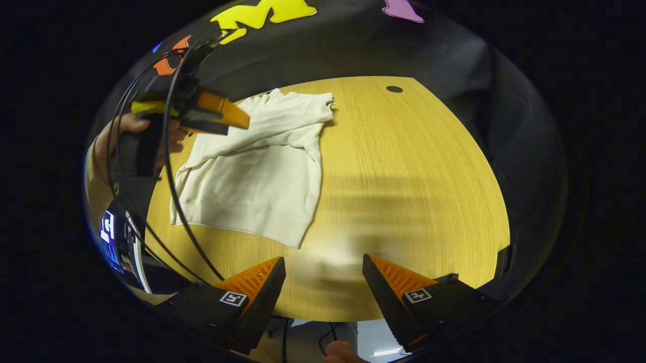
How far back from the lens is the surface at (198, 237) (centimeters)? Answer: Around 27.0 cm.
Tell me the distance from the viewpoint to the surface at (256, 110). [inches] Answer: Around 18.5 in.
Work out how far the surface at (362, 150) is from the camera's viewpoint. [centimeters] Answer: Around 30.2 cm.
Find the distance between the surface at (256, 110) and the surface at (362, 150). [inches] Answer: Around 16.2 in.
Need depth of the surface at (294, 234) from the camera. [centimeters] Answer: Around 23.9 cm.
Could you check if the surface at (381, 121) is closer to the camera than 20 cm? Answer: No.
